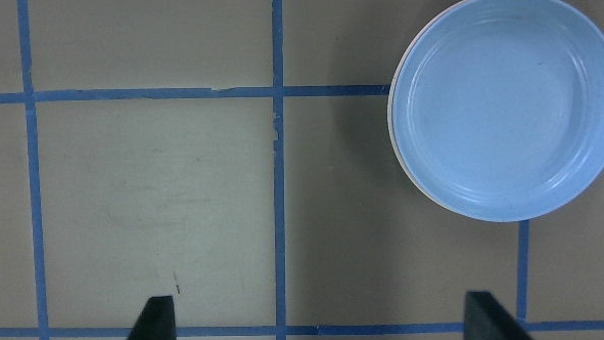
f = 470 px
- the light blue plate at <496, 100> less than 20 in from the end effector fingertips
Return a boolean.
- True
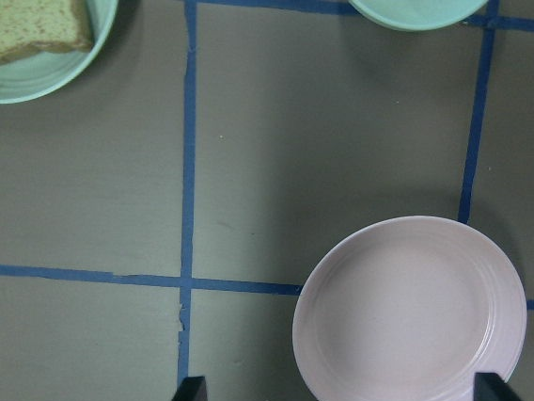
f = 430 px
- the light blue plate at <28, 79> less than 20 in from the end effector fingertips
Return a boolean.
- True
